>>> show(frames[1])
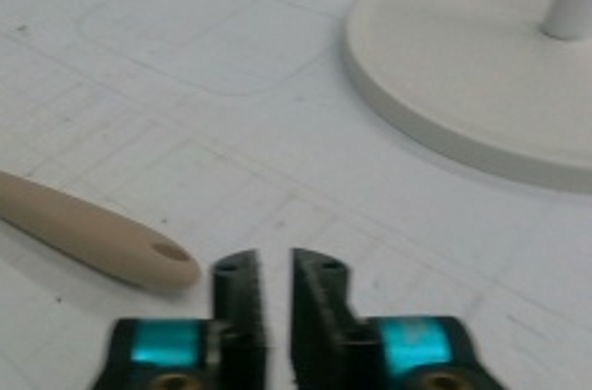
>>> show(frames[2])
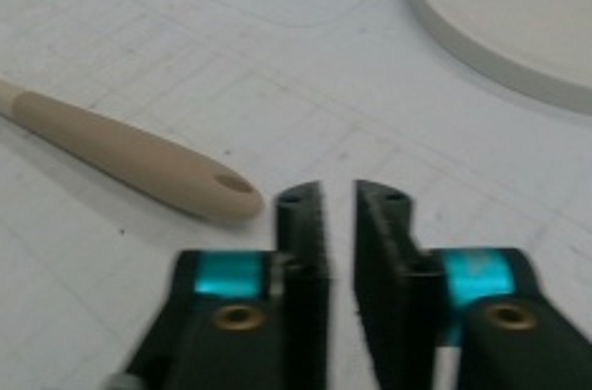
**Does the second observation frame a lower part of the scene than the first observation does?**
yes

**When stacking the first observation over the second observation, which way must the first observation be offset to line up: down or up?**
up

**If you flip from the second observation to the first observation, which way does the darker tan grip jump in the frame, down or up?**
down

